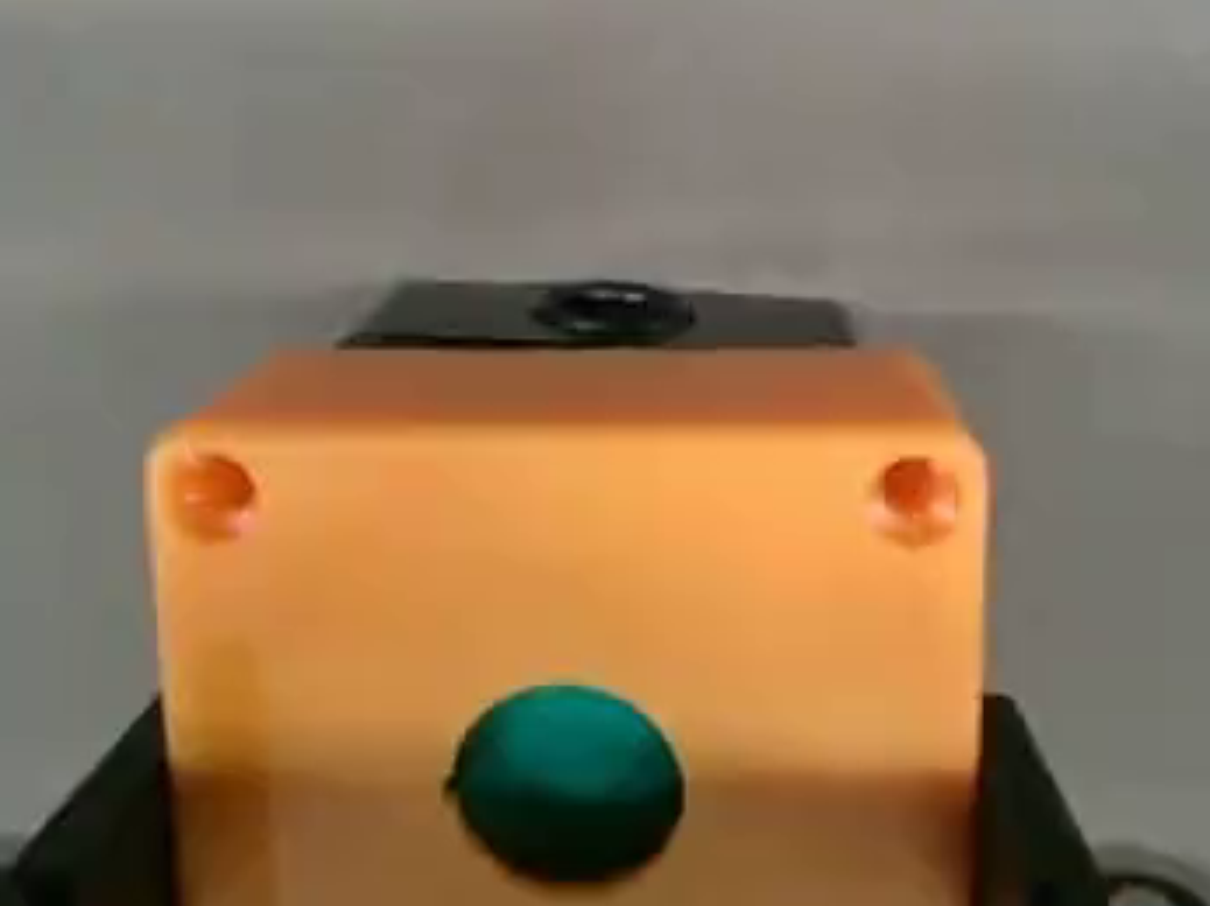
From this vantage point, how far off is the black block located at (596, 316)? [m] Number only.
0.188
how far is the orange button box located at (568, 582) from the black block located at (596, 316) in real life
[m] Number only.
0.065
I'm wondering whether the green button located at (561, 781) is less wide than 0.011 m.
No
